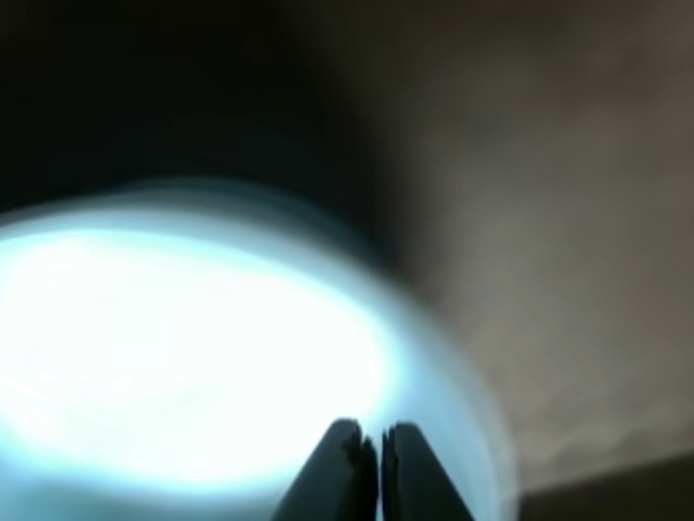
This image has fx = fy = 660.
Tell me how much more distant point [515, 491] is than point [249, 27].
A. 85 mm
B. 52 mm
B
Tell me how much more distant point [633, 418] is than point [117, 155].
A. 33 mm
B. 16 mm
A
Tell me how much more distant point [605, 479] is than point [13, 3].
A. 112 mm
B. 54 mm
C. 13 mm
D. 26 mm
B
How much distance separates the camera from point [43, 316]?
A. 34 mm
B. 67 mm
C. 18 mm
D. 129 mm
D
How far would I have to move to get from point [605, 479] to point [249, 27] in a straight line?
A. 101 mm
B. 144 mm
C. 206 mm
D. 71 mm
B
